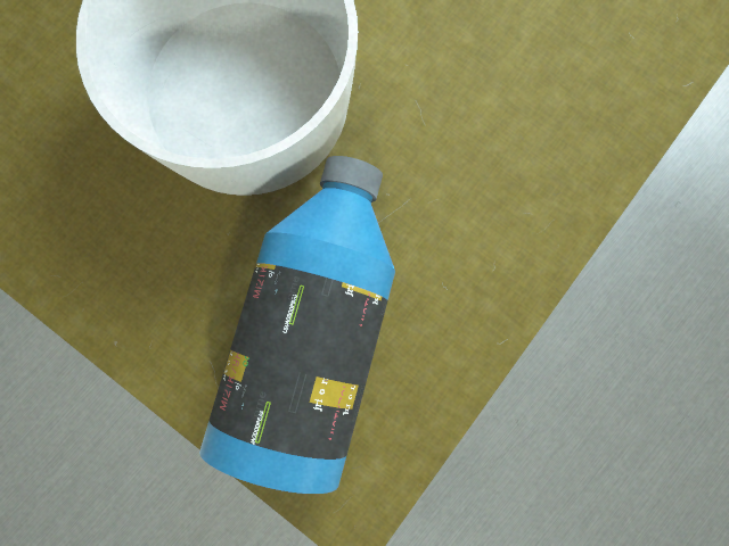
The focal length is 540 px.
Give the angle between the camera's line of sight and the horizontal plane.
82 degrees
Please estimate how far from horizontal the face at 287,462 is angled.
17 degrees
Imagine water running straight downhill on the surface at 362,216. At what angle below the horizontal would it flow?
48 degrees
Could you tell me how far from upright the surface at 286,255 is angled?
62 degrees
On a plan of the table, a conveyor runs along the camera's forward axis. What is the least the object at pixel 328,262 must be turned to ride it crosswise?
75 degrees
